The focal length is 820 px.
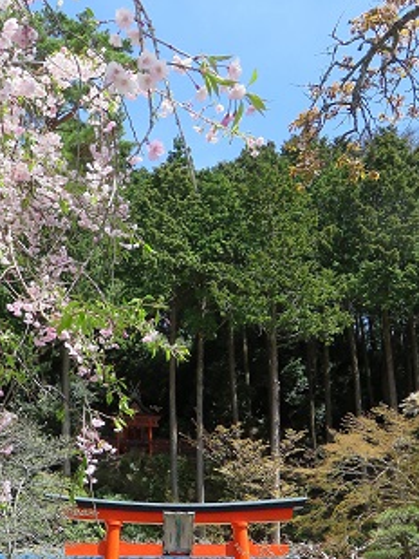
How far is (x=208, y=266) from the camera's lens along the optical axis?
23778 millimetres

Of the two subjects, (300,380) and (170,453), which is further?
(300,380)

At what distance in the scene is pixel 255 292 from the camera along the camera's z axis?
23696 mm

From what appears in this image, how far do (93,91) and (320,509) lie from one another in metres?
18.6

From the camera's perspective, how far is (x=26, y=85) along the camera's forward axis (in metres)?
3.30

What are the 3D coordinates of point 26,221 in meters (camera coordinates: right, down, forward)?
(-0.89, -0.28, 3.95)

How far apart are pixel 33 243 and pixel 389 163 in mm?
23373

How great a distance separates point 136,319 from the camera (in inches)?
133

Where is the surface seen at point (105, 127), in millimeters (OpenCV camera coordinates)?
(-392, -568, 3106)

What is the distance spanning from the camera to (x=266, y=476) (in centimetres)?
2163

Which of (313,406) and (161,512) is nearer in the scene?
(161,512)

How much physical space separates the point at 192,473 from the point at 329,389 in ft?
17.9

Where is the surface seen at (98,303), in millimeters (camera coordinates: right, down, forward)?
(-455, 97, 3323)

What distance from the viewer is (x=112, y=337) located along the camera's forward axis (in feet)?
11.7

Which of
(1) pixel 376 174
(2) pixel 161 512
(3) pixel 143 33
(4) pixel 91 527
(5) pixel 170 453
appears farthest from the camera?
(5) pixel 170 453

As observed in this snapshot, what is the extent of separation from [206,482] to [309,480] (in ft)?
16.9

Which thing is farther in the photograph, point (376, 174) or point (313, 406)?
point (313, 406)

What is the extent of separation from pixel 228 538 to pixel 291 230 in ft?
29.9

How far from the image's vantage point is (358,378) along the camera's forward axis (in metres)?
27.6

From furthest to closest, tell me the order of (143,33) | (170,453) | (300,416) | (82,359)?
(300,416), (170,453), (82,359), (143,33)

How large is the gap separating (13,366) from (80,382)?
60.9 ft

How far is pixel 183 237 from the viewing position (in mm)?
24161

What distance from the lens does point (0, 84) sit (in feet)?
10.5
